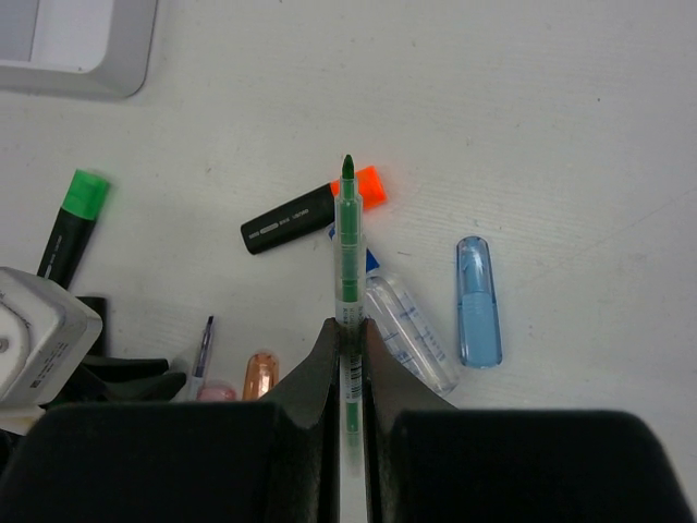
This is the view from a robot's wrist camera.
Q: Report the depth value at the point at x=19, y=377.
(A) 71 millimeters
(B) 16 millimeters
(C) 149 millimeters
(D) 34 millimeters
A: C
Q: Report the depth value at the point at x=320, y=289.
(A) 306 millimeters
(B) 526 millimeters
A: A
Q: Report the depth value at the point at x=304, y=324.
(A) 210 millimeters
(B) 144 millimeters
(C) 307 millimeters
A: C
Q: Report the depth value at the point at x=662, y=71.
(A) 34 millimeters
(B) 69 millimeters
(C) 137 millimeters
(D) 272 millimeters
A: D
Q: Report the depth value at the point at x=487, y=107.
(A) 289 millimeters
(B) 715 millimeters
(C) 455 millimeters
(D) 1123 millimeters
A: A
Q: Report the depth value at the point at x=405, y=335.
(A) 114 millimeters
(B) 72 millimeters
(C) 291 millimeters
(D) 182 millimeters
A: C
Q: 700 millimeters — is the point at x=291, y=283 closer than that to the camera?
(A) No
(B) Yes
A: B
